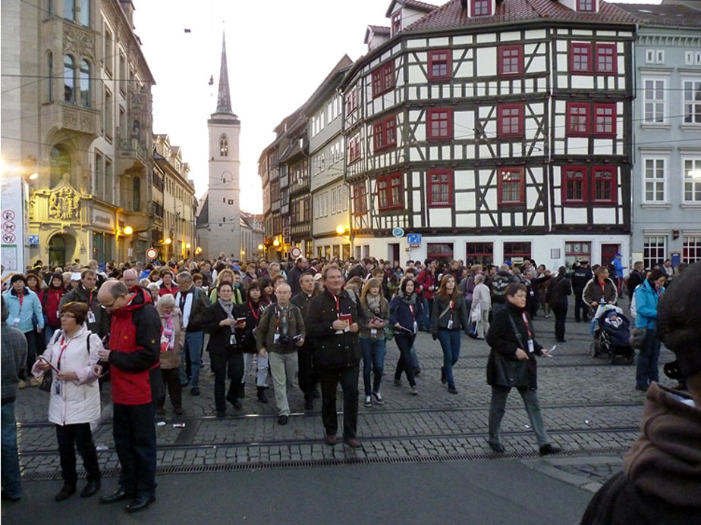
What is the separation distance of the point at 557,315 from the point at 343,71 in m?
29.9

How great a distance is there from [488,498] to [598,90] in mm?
29051

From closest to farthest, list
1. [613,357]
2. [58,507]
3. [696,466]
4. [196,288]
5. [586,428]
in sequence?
[696,466] < [58,507] < [586,428] < [196,288] < [613,357]

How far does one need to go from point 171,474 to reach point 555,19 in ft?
96.3

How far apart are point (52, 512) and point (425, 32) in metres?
29.3

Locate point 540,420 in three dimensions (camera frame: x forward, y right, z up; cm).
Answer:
(643, 208, -173)

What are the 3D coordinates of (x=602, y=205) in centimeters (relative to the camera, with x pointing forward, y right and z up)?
(3012, 1292, 292)

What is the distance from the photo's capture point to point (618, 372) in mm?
11094

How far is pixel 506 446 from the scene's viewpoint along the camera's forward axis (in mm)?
6738

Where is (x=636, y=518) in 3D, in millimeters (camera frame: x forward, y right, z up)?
(1339, 650, -584)

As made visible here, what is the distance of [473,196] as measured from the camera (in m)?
30.2

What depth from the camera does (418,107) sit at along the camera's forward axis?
30594 mm

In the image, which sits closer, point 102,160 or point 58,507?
point 58,507

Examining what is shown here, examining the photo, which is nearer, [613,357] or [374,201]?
[613,357]

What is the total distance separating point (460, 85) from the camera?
3011 cm

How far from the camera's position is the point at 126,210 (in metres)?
39.2

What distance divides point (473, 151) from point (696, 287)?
97.9ft

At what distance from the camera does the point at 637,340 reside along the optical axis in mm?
9211

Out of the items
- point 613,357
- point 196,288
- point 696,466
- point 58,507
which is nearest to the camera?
point 696,466

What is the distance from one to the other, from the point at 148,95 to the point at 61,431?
4301 centimetres

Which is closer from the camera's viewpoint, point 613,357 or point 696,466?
point 696,466

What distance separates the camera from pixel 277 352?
813 cm

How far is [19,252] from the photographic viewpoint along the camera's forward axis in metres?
11.1
